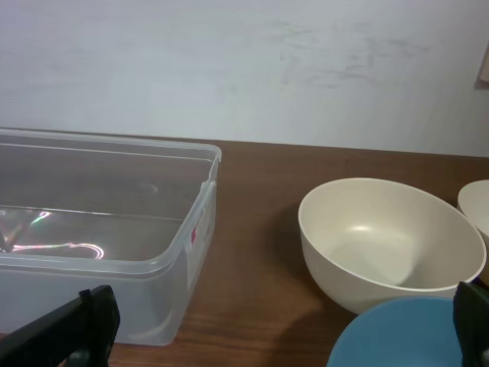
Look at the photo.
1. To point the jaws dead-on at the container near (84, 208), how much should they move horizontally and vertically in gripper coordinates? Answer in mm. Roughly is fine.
The in-plane displacement from the gripper axis to the container near (84, 208) amounts to 236 mm left and 122 mm down.
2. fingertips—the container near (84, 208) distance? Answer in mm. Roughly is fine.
Around 382 mm, I'd say.
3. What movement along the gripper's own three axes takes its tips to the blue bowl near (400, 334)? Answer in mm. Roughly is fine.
Head 89 mm right, 129 mm down and 101 mm forward.
